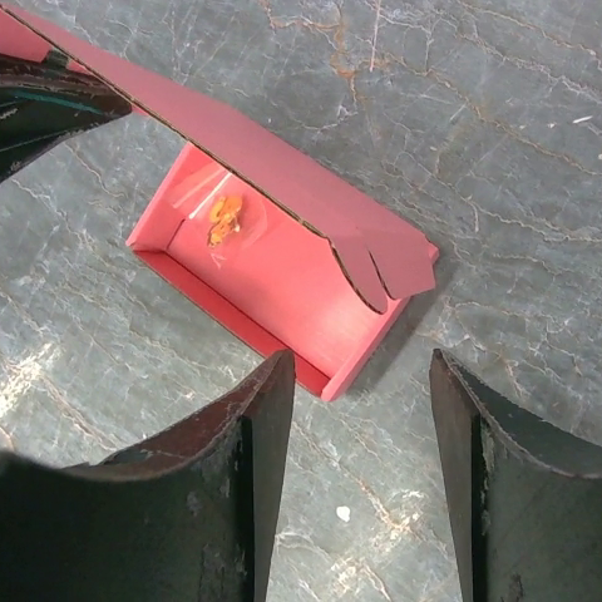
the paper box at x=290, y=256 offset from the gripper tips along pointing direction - 9 cm
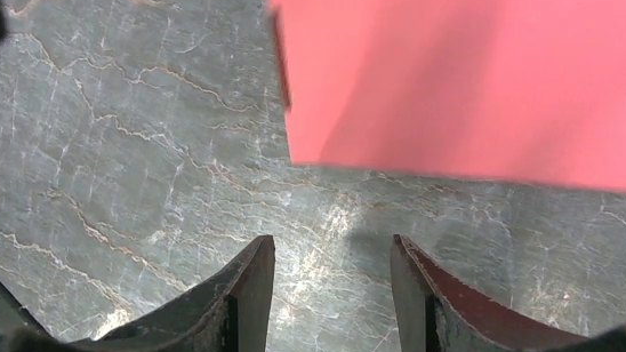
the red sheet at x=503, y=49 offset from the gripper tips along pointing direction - 3 cm
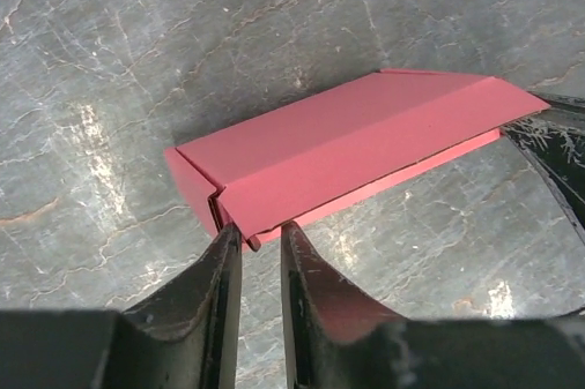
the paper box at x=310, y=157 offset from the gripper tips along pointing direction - 3 cm
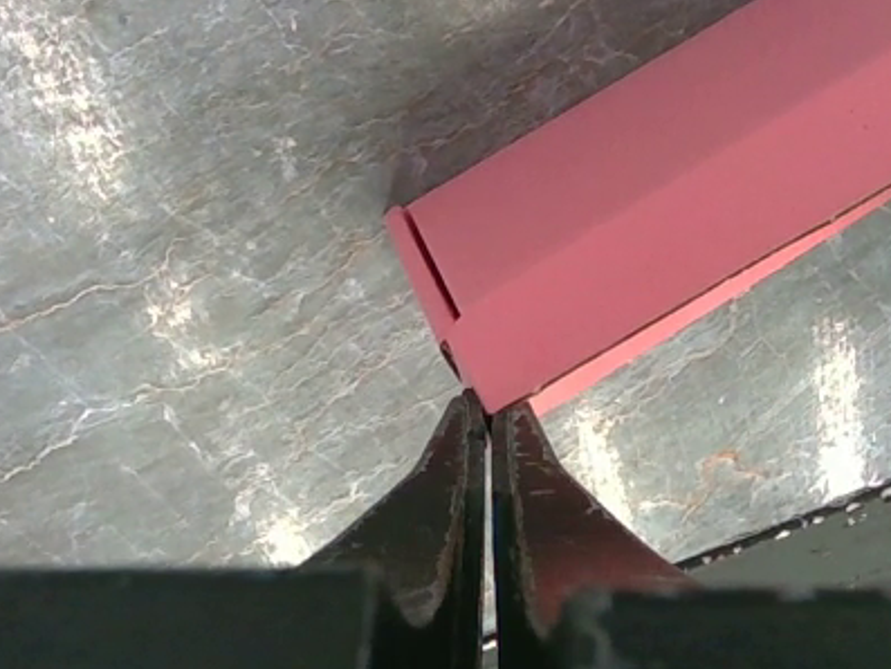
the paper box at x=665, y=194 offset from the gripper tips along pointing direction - 3 cm
